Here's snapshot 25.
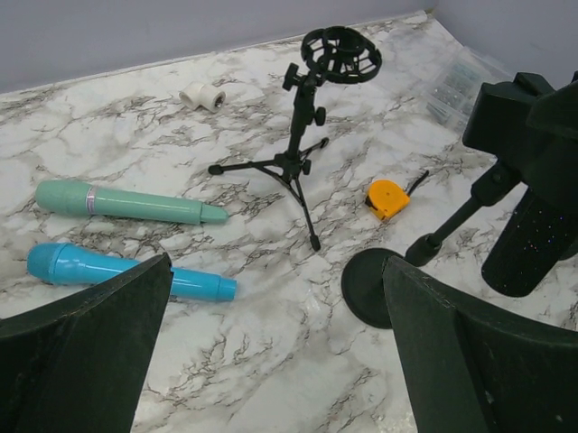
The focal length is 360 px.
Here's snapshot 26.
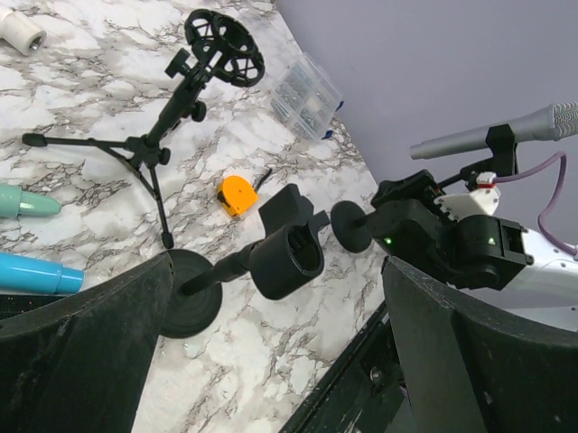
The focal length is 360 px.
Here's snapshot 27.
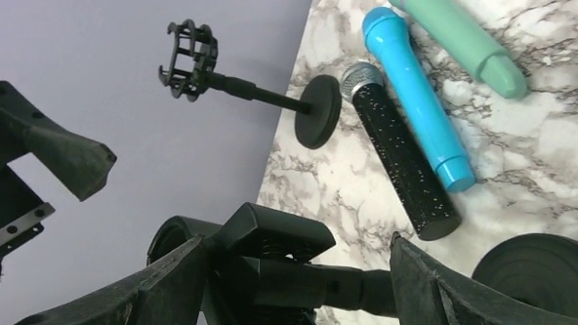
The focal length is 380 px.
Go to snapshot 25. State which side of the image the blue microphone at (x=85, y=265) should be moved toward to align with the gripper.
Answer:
right
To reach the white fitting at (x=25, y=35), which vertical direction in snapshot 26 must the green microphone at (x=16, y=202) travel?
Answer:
up
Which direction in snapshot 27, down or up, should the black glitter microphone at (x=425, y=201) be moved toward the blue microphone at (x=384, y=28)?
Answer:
up
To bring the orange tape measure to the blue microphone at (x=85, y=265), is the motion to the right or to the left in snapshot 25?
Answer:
left
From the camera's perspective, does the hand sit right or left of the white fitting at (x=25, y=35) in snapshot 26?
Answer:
right
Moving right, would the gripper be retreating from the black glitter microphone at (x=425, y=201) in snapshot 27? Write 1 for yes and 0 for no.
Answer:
0
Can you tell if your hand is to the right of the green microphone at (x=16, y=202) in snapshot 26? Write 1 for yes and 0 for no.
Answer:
1
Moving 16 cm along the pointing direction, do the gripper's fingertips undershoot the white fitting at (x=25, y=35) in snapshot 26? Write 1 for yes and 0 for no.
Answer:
1
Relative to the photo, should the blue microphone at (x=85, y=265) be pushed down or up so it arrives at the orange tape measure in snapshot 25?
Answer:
up
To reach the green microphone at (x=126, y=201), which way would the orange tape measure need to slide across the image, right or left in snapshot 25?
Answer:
left
